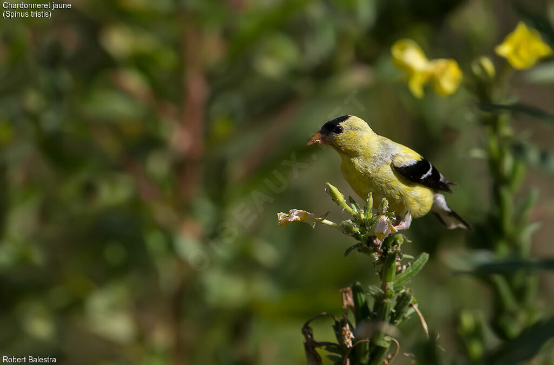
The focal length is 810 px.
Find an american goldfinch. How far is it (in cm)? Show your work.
Location: (388, 172)
Endpoints: (323, 125), (469, 228)
Span in the image = √((469 - 323)² + (228 - 125)²) = 179 px
Real span ≈ 10.8 cm
Depth = focal length × real span / span in the image = 810 × 10.8 / 179 = 48.9 cm
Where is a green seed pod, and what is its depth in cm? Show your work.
Location: (340, 199)
Endpoints: (327, 183), (356, 217)
Span in the image = √((356 - 327)² + (217 - 183)²) = 45 px
Real span ≈ 2.4 cm
Depth = focal length × real span / span in the image = 810 × 2.4 / 45 = 43.2 cm
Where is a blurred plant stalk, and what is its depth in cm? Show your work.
Location: (503, 225)
Endpoints: (487, 59), (494, 363)
Span in the image = √((494 - 487)² + (363 - 59)²) = 304 px
Real span ≈ 22.9 cm
Depth = focal length × real span / span in the image = 810 × 22.9 / 304 = 61.0 cm
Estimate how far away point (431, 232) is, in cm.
87.5
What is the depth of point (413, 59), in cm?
61.2
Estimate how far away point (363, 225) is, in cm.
43.6
